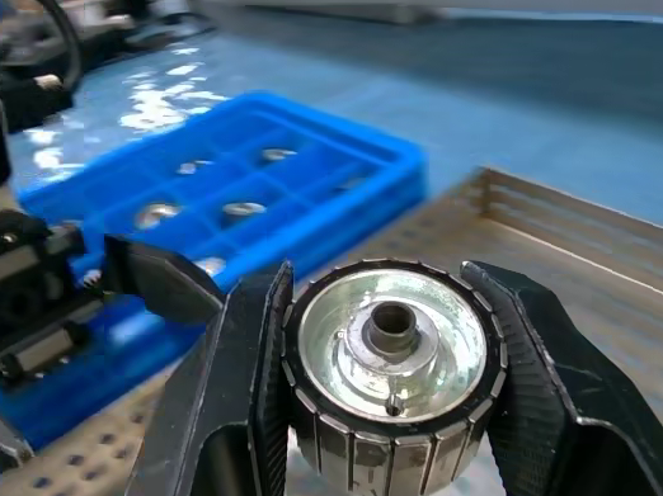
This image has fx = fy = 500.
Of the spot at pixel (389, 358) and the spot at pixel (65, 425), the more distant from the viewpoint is the spot at pixel (65, 425).
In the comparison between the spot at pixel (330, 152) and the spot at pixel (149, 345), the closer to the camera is the spot at pixel (149, 345).
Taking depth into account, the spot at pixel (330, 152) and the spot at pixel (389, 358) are 12 inches apart.
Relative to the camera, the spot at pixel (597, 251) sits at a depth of 11 inches.
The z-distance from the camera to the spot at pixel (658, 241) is 10 inches.
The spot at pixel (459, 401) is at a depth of 3 inches.
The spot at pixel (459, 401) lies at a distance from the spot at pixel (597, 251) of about 9 inches.
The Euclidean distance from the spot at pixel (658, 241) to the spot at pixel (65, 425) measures 11 inches.
